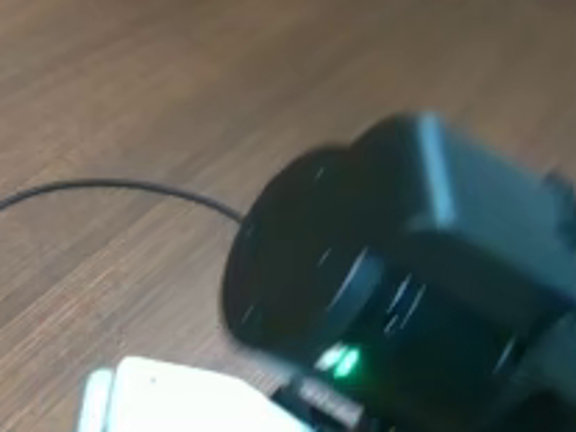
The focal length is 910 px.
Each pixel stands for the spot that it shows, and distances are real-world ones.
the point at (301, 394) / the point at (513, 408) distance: 111 mm.
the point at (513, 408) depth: 238 mm.
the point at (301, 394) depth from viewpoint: 336 mm.
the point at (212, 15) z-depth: 716 mm.
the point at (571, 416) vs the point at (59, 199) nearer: The point at (571, 416).
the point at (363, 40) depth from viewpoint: 755 mm.
